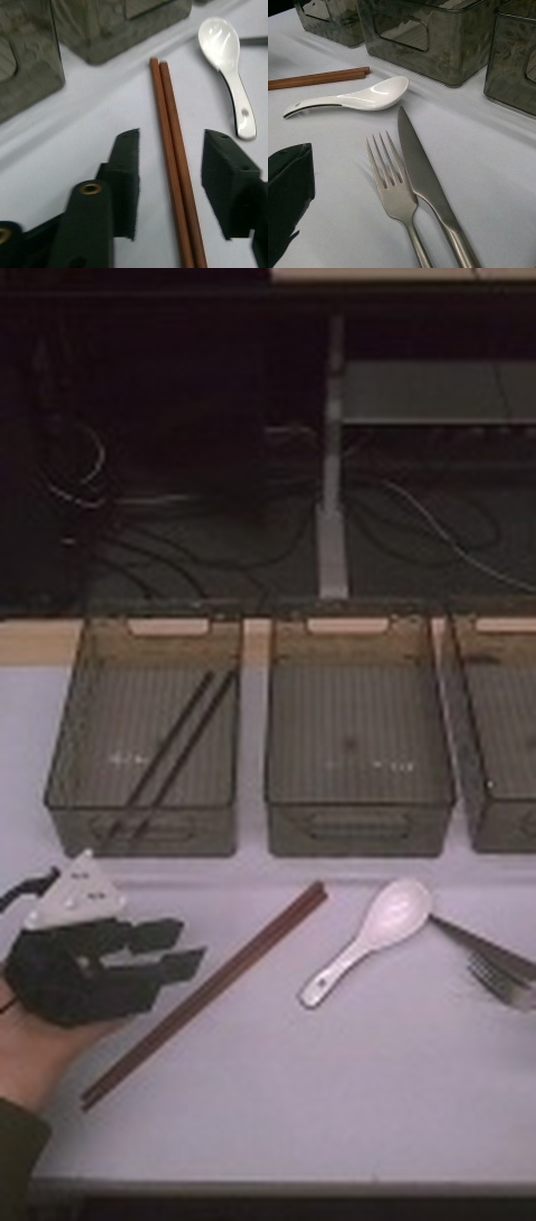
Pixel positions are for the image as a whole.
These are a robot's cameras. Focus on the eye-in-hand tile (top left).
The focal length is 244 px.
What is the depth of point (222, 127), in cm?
19.4
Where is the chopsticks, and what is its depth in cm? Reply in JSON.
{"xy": [173, 146], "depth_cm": 17.7}
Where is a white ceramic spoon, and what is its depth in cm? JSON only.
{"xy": [226, 62], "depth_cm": 22.5}
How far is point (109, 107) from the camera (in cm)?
19.1
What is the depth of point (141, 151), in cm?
17.1
